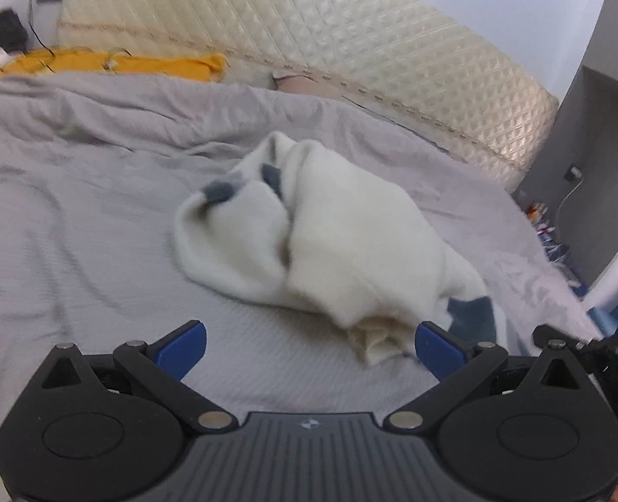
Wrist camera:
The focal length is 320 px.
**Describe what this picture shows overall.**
A bed with a grey cover is seen from a robot's gripper, whose dark jaws with blue pads reach in from the bottom. A crumpled pale garment with dark trim lies in the middle of the bed. Behind it are a cream quilted headboard and a yellow item near the top left.

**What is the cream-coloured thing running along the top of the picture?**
A quilted headboard

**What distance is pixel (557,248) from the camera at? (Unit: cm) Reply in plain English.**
Somewhere near 116.1 centimeters.

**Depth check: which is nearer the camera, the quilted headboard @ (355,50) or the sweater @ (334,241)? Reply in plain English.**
the sweater

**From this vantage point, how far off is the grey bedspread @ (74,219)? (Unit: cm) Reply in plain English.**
The grey bedspread @ (74,219) sits about 31.3 centimeters away.

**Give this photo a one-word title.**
Laundry

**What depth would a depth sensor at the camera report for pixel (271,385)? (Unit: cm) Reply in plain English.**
Around 26.4 centimeters.

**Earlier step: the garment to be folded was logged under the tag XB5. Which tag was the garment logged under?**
Tag XB5

